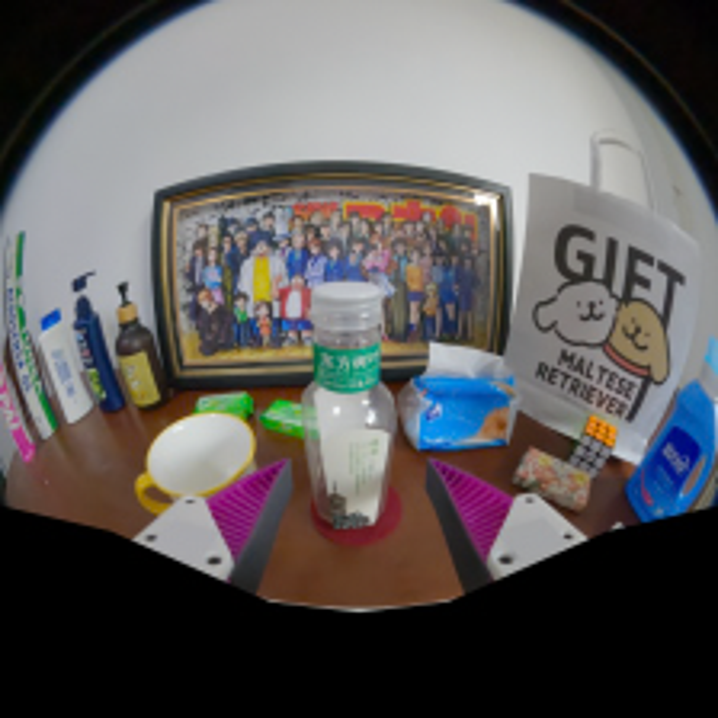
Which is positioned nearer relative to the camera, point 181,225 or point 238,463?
point 238,463

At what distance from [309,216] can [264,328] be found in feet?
0.594

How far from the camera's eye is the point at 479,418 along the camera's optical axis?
309 millimetres

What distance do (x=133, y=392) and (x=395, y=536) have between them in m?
0.413

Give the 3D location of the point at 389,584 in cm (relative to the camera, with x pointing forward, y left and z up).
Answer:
(16.9, -2.3, -18.5)

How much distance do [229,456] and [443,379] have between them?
229mm

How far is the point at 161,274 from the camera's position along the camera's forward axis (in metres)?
0.342

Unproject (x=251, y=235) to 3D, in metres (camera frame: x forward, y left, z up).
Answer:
(0.366, 0.162, 0.181)

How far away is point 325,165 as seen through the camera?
1.075 feet

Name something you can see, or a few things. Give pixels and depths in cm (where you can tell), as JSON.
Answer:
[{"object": "round red coaster", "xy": [354, 536], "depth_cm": 21.4}, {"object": "white gift bag", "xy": [604, 322]}, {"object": "brown wooden table", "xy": [354, 578], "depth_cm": 17.5}, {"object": "clear plastic bottle", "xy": [350, 418]}, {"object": "blue tissue pack", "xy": [466, 402], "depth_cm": 30.1}]

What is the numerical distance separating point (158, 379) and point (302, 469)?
275 millimetres

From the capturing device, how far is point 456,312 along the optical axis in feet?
1.429

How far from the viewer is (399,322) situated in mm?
428

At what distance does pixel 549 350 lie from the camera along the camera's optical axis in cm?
31.8

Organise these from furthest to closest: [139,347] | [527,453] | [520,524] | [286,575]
[139,347]
[527,453]
[286,575]
[520,524]

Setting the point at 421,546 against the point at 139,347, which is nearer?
the point at 421,546

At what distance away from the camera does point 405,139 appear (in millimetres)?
371

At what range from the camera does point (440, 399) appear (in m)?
0.296
